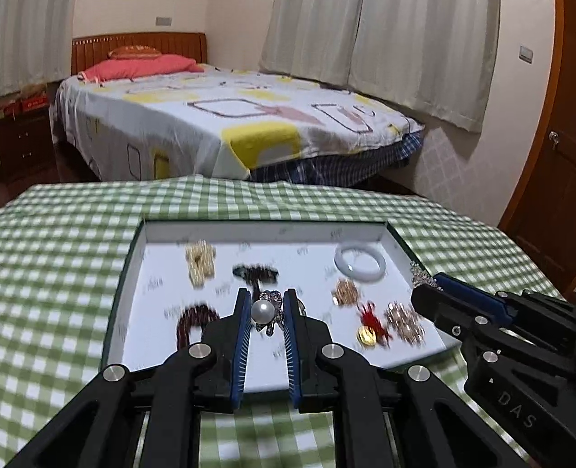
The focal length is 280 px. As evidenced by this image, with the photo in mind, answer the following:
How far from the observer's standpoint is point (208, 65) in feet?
7.524

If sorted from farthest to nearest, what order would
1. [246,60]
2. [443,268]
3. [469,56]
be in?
[246,60], [469,56], [443,268]

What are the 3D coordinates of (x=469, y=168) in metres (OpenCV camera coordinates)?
(1.118, -0.391, 1.417)

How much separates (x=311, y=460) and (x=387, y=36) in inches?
74.02

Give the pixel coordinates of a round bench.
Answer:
(18,299)

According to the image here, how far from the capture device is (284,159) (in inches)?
24.90

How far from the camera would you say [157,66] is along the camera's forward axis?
5.308ft

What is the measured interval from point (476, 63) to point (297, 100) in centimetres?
107.8

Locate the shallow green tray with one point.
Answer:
(122, 251)

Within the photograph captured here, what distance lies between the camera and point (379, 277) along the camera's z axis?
1.108 ft

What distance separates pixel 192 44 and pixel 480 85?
8.220 ft

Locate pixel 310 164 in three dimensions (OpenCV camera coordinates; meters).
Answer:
(0.060, -0.180, 0.713)

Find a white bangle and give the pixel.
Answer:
(359, 262)

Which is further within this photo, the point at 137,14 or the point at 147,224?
the point at 137,14

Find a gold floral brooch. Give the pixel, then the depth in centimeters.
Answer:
(404,322), 26.8 centimeters

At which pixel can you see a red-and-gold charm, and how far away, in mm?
[368, 333], 260 mm

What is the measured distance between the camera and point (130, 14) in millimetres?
1566

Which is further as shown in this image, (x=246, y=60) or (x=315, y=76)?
(x=246, y=60)

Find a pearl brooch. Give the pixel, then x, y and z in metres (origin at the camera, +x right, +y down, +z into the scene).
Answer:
(263, 311), at (-0.011, 0.035, 0.120)

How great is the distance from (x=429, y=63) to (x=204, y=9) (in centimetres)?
228.3

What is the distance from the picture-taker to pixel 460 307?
120 mm

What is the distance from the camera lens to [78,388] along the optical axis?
0.509 ft

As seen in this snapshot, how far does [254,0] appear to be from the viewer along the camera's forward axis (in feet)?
5.884
